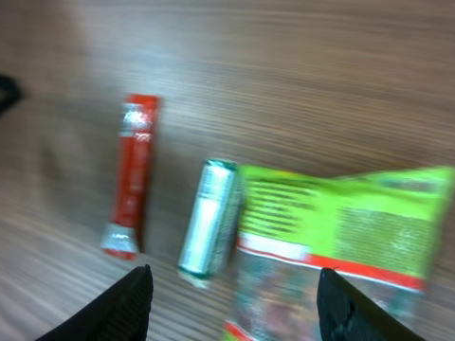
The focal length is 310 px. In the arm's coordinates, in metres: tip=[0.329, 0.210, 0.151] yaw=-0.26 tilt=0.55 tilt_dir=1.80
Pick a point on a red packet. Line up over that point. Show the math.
Red packet: pixel (121, 237)
Going straight down, the gripper lands at: (286, 225)
Offset right in the image ≈ -0.151 m
Offset up in the image ≈ -0.019 m
Image right, in the arm's axes = (cos(yaw), sin(yaw)) = (cos(-0.26), sin(-0.26)) = (0.966, -0.257)
Image up, in the arm's axes = (-sin(yaw), cos(yaw)) = (0.257, 0.966)
Move = offset right × image right + offset up × image up = -0.151 × (0.966, -0.257) + (-0.019) × (0.257, 0.966) = (-0.151, 0.020) m
Goal = tip + move = (0.329, 0.210) + (-0.151, 0.020) = (0.178, 0.230) m
Length of the move = √((-0.151)² + 0.020²) = 0.152 m
Already lined up (within 0.02 m)? 0.152 ≥ 0.02, so no
